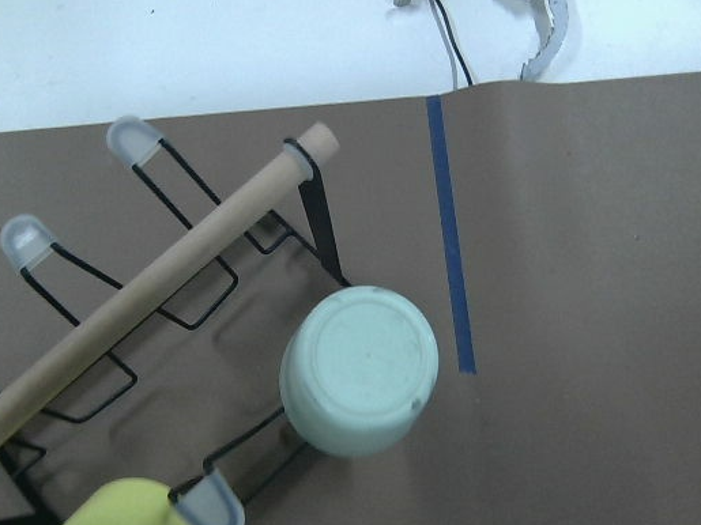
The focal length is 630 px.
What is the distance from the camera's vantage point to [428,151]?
0.433 meters

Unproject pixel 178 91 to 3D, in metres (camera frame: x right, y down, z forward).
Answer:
(-0.131, -0.130, 0.484)

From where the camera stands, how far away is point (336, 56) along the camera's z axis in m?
0.495

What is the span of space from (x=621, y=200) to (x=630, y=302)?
69 millimetres

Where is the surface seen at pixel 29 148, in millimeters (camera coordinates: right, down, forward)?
(-223, -79, 436)

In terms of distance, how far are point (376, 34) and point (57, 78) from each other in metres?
0.248

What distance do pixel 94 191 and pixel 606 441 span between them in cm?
36.1

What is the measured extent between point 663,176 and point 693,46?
14.4 centimetres

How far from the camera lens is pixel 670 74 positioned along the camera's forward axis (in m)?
0.491

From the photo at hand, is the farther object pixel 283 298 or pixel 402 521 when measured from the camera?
pixel 283 298

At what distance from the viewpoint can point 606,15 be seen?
50.8 cm

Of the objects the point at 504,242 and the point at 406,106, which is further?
the point at 406,106

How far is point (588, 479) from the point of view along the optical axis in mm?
366

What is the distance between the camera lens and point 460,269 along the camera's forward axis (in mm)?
407

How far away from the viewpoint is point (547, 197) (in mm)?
421

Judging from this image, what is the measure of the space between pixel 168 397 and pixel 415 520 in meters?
0.163

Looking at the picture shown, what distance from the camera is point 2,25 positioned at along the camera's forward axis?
1.641 ft

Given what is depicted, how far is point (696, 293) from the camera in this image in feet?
1.310

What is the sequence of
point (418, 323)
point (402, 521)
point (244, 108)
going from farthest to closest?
point (244, 108), point (402, 521), point (418, 323)

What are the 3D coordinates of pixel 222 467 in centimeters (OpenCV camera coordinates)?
(-7.5, 12.0, 36.6)

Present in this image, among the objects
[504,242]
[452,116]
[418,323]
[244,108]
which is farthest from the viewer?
[244,108]

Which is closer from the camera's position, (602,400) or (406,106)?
(602,400)

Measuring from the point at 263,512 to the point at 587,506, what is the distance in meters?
0.186
